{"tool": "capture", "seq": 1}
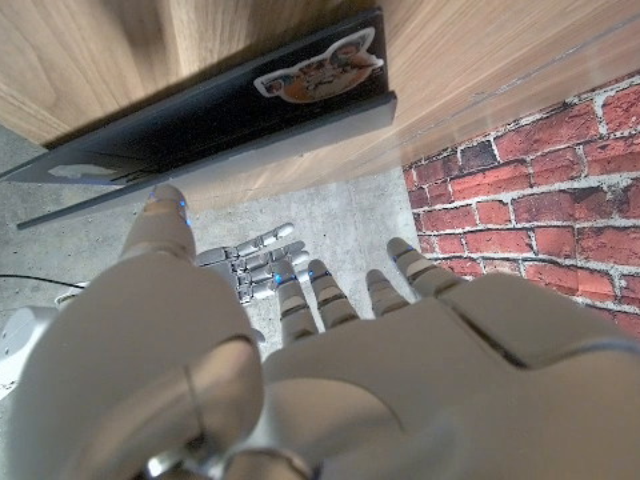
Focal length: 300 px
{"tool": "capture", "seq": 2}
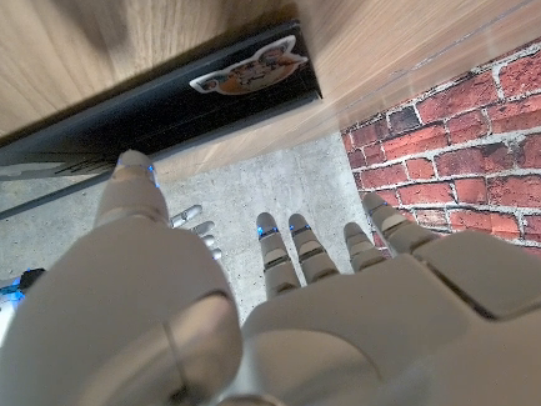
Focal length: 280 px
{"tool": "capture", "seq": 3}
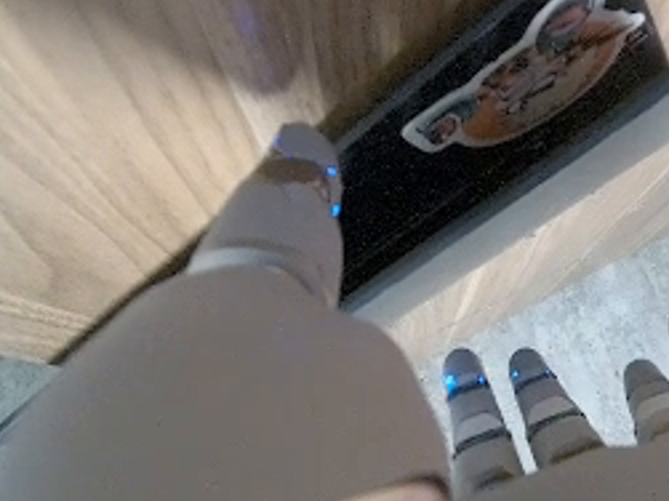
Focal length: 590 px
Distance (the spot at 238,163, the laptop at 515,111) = 90 millimeters
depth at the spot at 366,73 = 166 millimeters
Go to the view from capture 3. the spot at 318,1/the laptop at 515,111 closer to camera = The spot at 318,1
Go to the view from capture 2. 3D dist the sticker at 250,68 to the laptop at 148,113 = 85 millimeters
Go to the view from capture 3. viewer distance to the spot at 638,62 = 201 millimeters
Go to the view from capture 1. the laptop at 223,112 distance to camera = 209 millimeters
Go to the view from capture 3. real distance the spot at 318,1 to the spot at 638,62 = 129 millimeters
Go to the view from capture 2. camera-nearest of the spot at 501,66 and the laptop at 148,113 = The laptop at 148,113
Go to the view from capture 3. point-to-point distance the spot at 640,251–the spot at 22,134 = 948 millimeters
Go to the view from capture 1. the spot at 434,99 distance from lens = 344 millimeters
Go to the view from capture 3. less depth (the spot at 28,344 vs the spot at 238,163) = The spot at 238,163
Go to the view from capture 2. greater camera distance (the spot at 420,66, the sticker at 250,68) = The spot at 420,66
